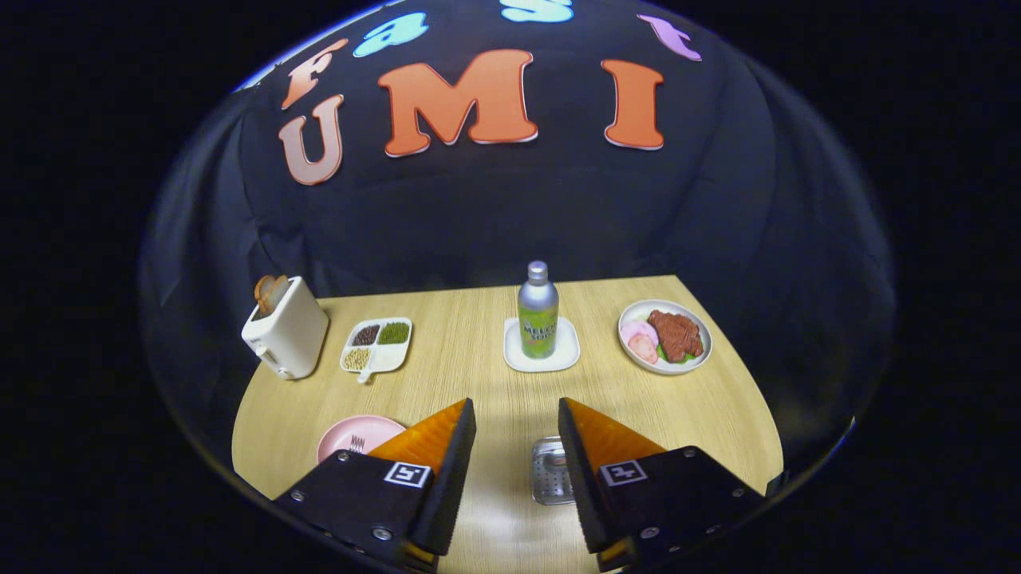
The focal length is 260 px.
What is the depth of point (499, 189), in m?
0.564
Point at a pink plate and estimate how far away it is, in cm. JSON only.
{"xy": [360, 429], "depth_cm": 31.9}
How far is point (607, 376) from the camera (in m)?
0.413
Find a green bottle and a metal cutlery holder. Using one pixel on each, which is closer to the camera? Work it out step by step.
Green bottle: at (538, 312), depth ≈ 37.4 cm
Metal cutlery holder: at (549, 470), depth ≈ 26.0 cm
Compare the depths: 26.0 < 37.4
Closer: metal cutlery holder
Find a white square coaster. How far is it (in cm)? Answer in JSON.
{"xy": [568, 353], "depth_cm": 46.3}
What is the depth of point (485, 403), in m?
0.390
